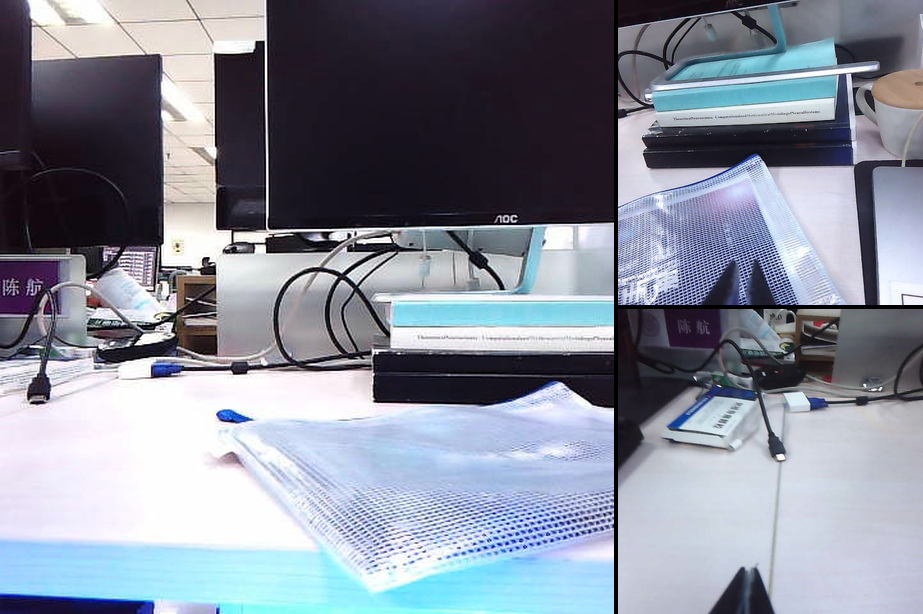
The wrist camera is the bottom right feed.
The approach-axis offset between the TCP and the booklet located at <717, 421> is 35.2 centimeters.
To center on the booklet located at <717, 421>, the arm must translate left.
